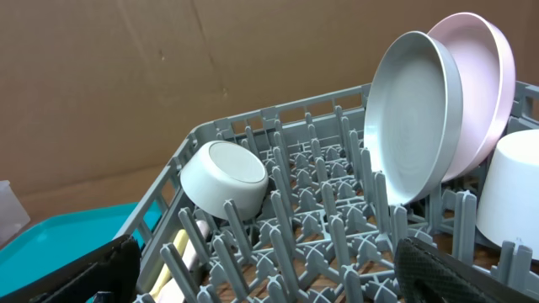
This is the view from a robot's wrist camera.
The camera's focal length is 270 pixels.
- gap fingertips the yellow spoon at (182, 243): 28.7 centimetres
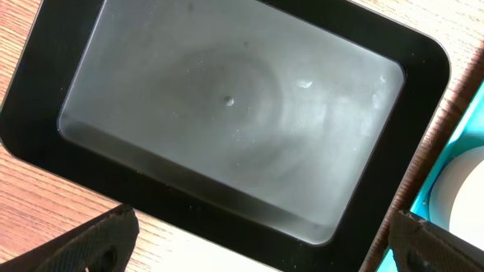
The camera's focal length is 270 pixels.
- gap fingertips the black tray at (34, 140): 20.6 centimetres
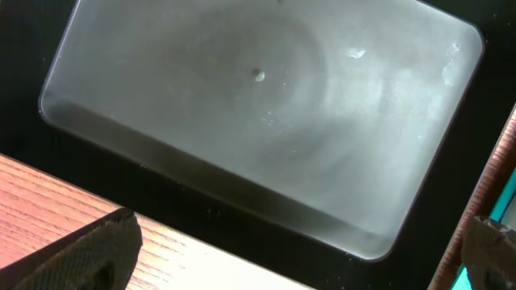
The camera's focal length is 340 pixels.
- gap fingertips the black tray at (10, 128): 20.3 centimetres
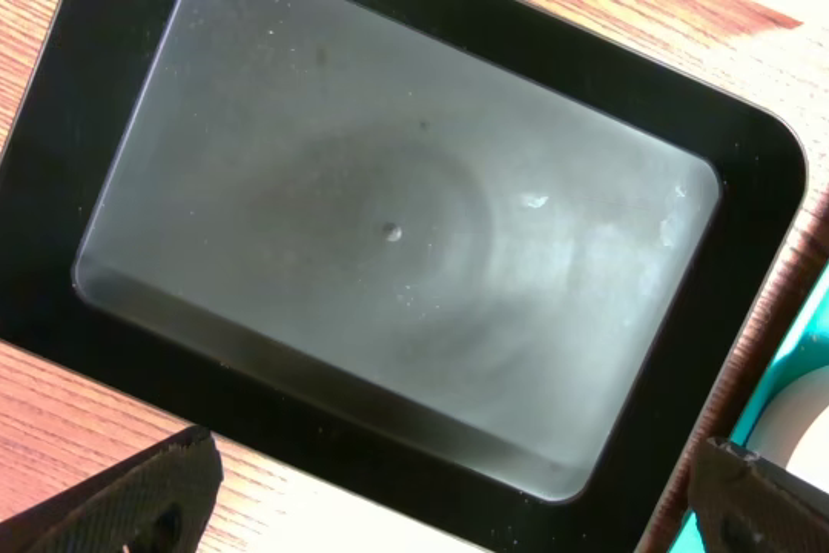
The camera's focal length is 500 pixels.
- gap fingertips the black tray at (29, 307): 20.4 centimetres
